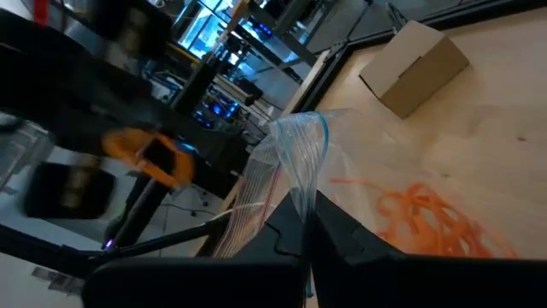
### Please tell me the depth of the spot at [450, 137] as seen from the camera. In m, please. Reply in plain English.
Approximately 0.31 meters.

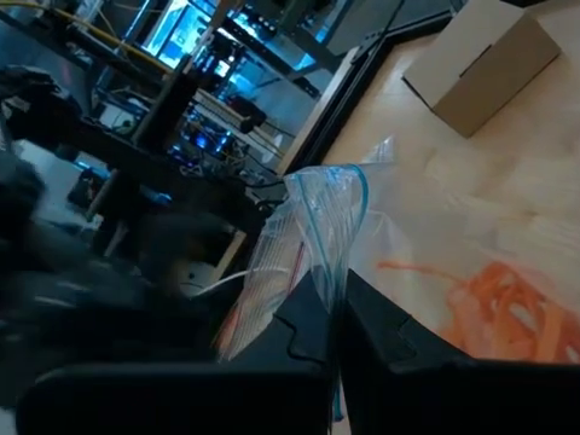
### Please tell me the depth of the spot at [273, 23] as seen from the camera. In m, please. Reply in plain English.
Approximately 2.09 meters.

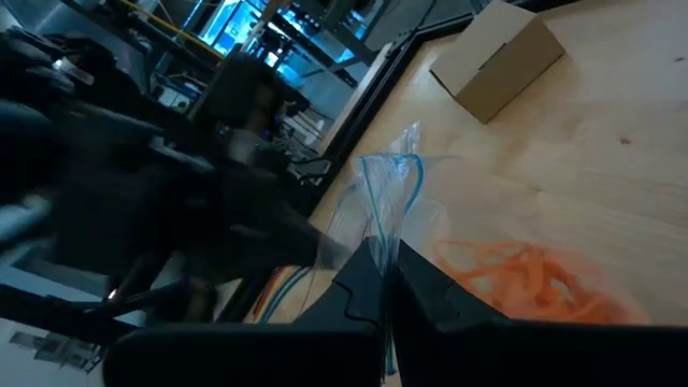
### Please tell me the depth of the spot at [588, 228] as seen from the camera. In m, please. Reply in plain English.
Approximately 0.24 meters.

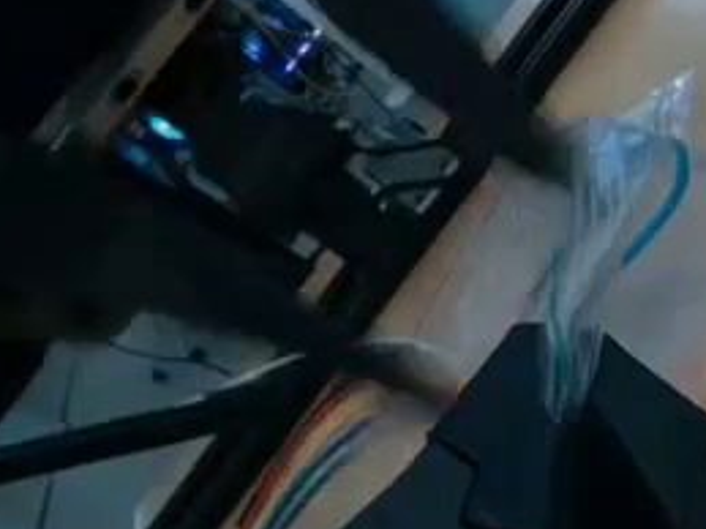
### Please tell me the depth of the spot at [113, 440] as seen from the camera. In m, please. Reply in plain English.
Approximately 0.64 meters.

